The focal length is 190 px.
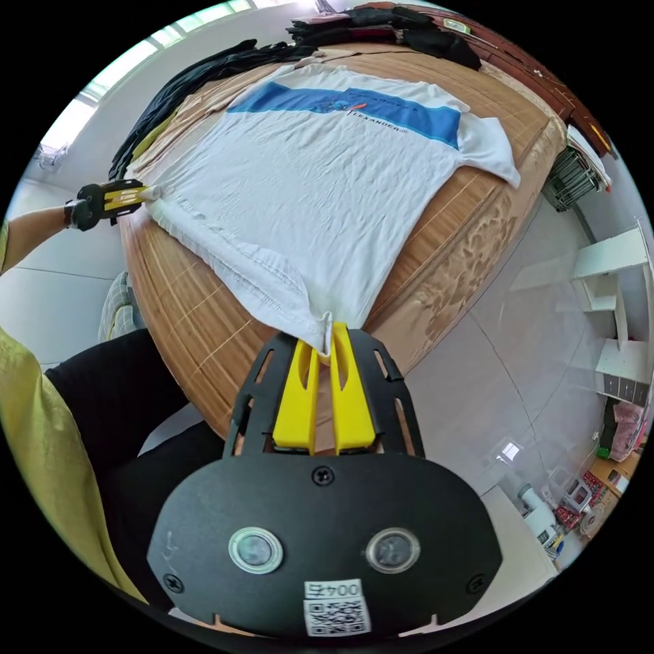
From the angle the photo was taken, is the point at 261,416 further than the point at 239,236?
No

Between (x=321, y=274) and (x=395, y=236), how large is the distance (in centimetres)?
10.0

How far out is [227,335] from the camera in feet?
0.67

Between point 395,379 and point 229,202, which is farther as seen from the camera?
point 229,202

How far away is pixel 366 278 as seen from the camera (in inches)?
8.00

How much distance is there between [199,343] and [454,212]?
0.38 meters

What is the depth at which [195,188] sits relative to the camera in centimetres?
24.2

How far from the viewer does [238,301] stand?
206 millimetres

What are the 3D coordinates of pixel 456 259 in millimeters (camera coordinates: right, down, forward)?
(166, -93, 204)

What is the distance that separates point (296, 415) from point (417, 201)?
0.892 ft

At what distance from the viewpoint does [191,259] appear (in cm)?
21.8

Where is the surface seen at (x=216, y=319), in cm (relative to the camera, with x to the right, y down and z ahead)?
(-13.6, -1.5, 20.7)

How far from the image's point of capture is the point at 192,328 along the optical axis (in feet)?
0.69

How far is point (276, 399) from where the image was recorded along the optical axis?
7.2cm

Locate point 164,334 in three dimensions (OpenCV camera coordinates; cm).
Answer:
(-23.8, 0.5, 21.3)

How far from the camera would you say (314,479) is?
44 millimetres

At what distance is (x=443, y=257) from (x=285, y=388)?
23.6 centimetres

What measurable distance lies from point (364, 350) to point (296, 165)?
0.991ft

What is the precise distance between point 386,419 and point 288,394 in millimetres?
40

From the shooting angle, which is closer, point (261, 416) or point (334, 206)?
point (261, 416)

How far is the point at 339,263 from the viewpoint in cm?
20.8
